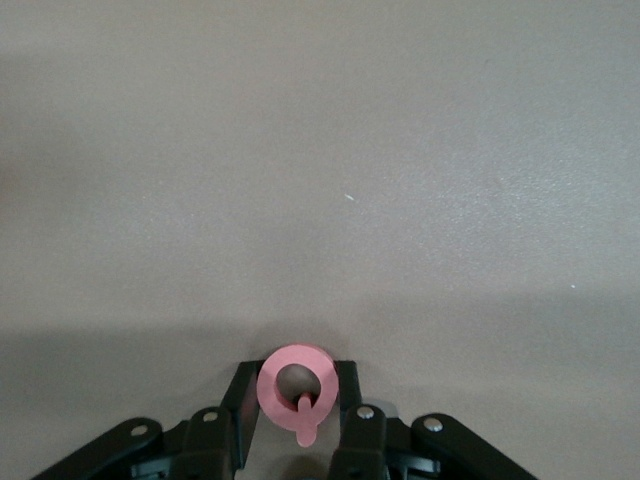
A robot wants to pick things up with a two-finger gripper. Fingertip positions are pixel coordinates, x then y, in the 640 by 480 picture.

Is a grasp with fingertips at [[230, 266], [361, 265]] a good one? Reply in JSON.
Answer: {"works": false, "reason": "misses"}

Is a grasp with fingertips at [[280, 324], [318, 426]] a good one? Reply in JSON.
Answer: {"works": false, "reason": "finger_hits_object"}

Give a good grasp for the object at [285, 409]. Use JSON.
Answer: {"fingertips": [[238, 391], [360, 392]]}

